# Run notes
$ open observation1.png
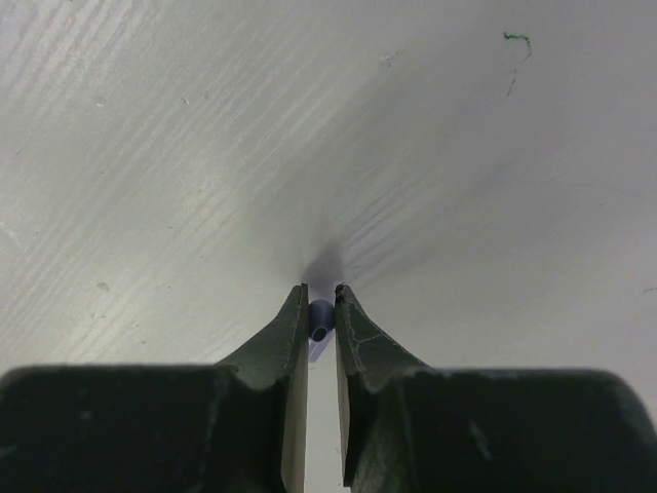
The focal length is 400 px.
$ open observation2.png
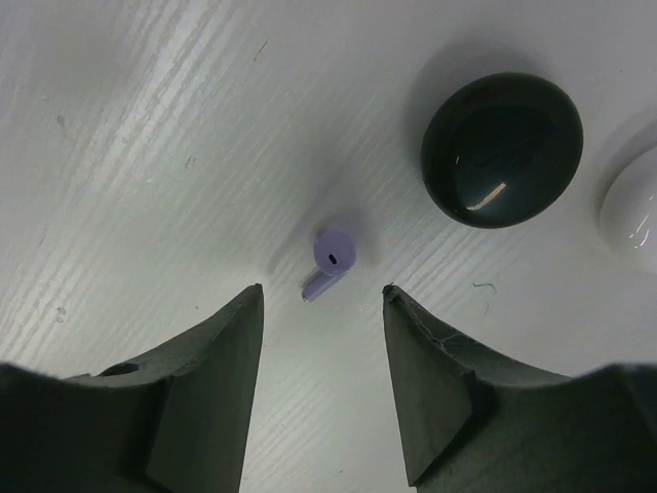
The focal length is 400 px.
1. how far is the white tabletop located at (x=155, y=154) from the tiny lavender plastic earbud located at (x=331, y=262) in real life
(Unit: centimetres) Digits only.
7.1
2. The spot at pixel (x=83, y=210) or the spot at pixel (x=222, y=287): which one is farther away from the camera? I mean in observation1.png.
spot at pixel (x=222, y=287)
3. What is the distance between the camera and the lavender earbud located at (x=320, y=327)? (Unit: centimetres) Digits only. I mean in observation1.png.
14.4
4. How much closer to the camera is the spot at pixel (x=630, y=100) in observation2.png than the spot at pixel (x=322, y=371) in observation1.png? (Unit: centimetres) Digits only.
5.2
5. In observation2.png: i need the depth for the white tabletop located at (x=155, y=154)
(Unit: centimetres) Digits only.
13.6
